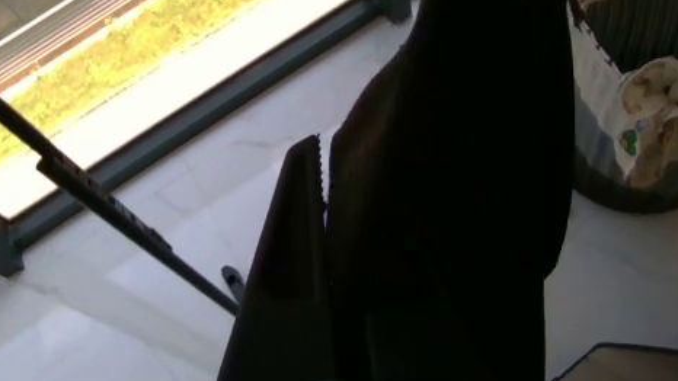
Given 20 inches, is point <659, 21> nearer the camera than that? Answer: no
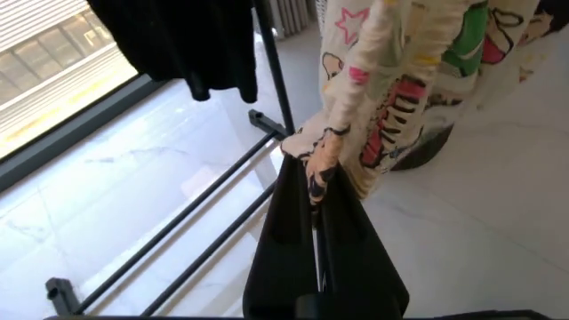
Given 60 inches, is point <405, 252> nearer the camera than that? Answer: yes
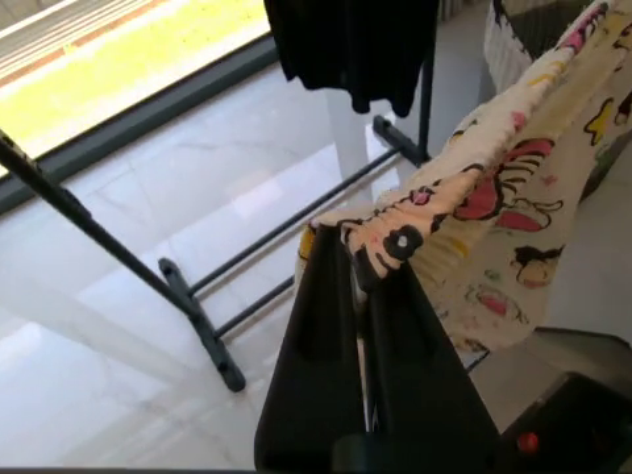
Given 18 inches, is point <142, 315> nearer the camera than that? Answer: no
